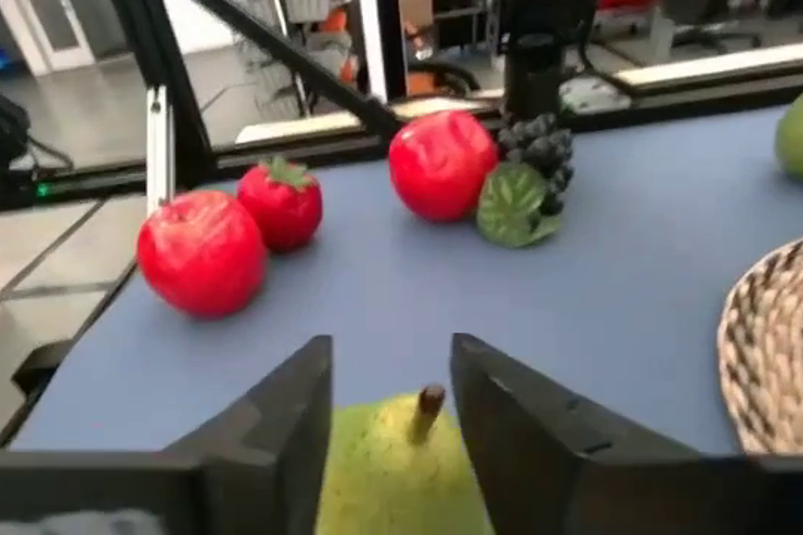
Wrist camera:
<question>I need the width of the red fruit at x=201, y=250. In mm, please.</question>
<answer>79 mm</answer>
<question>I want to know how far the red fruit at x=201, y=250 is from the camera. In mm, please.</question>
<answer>288 mm</answer>
